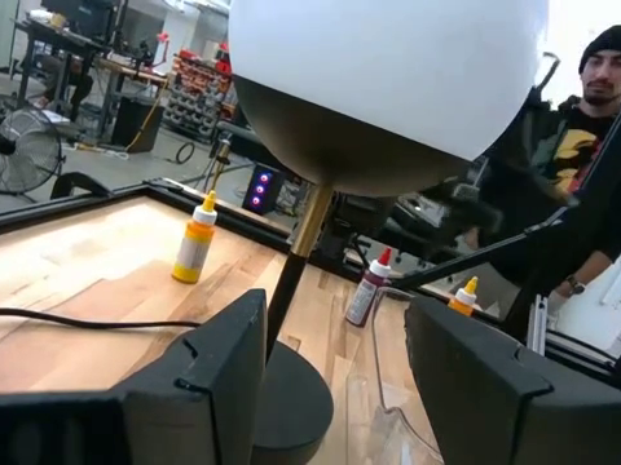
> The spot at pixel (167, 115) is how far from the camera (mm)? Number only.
4495
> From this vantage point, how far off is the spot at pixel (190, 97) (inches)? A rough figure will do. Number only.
175
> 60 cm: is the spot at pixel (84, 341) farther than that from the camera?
nope
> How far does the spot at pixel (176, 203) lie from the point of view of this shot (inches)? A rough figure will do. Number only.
34
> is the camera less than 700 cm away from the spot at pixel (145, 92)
yep
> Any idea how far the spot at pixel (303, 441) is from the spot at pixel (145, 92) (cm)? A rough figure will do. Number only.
447
